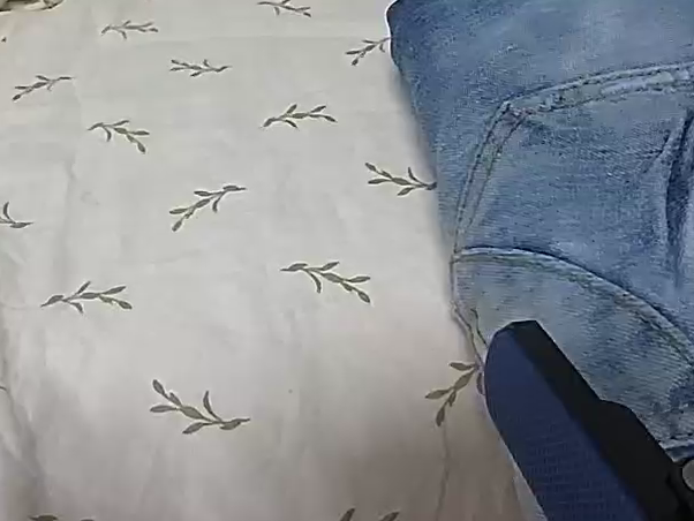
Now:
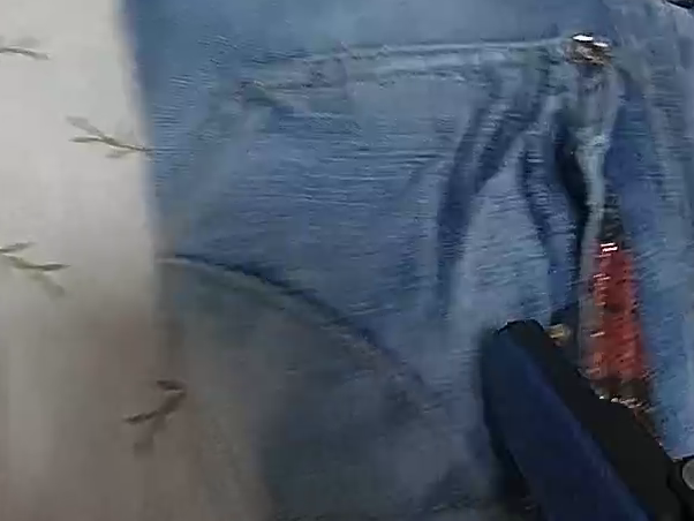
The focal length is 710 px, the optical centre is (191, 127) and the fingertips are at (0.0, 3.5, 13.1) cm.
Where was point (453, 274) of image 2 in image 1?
[680, 233]
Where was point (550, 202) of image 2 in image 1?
out of view
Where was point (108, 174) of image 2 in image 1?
[400, 206]
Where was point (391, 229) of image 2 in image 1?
[631, 207]
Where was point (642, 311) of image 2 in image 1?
out of view
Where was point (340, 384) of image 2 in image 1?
[603, 320]
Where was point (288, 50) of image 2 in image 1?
[536, 83]
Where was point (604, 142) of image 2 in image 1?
out of view
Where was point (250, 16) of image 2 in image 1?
[503, 62]
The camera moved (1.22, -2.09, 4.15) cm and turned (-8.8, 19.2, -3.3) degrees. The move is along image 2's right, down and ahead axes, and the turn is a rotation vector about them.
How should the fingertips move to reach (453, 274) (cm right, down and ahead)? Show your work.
In image 1: (680, 233)
Lens distortion: too large to triangulate
Depth by eye ≈ 12.2 cm
Right of the camera ≈ 4.8 cm
Down from the camera ≈ 2.7 cm
From the fingertips = (right, down, depth) - fingertips = (4.8, 2.7, 12.2) - (0.0, 3.5, 13.1) = (4.8, -0.8, -0.9) cm
Between the fingers? maybe
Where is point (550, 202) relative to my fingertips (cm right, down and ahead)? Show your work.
In image 1: out of view, so can't triangulate
Depth by eye ≈ 12.9 cm
Right of the camera ≈ 7.2 cm
Down from the camera ≈ 1.5 cm
From the fingertips = (right, down, depth) - fingertips = (7.2, 1.5, 12.9) - (0.0, 3.5, 13.1) = (7.2, -2.0, -0.2) cm
Between the fingers? no
